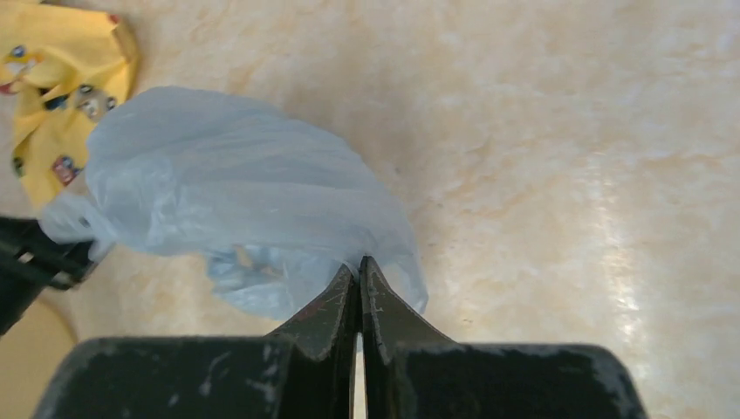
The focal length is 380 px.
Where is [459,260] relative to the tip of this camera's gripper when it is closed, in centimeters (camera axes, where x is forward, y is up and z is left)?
(22.5, -2.8, -9.2)

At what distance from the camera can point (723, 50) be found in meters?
0.290

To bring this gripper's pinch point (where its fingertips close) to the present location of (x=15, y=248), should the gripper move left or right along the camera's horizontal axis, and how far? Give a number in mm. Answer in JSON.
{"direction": "left", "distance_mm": 308}

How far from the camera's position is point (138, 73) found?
0.500 metres

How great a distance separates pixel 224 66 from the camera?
1.480 ft

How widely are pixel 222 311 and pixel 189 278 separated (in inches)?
2.51

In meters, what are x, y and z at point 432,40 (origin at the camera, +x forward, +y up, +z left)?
(0.366, 0.167, -0.060)

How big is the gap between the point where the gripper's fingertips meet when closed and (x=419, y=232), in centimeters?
24.3

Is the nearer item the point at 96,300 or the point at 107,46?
the point at 107,46

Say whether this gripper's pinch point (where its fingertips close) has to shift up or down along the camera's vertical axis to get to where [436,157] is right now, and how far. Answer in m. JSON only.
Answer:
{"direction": "up", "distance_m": 0.074}

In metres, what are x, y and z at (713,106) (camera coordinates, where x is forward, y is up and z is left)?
(0.295, 0.084, -0.271)

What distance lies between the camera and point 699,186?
0.302 m

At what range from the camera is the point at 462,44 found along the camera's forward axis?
35.6cm

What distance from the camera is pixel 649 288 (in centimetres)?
31.9

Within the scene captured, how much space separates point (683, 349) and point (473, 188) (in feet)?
0.725

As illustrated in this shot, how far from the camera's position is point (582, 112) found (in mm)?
326

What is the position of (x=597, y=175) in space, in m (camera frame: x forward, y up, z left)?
(0.326, 0.032, -0.198)

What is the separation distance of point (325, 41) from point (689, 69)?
32.8 centimetres

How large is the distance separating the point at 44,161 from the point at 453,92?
61.9cm

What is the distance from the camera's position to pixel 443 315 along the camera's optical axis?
1.260 feet

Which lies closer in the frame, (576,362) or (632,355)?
(576,362)

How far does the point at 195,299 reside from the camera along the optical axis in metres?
0.497

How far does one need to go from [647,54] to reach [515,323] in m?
0.258

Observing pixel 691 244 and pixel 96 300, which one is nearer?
pixel 691 244

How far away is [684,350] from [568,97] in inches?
9.29

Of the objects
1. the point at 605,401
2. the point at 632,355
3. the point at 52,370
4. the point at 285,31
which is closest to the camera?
the point at 605,401

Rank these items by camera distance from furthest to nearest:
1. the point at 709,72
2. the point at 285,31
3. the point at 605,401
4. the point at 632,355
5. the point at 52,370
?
the point at 52,370 → the point at 285,31 → the point at 632,355 → the point at 709,72 → the point at 605,401
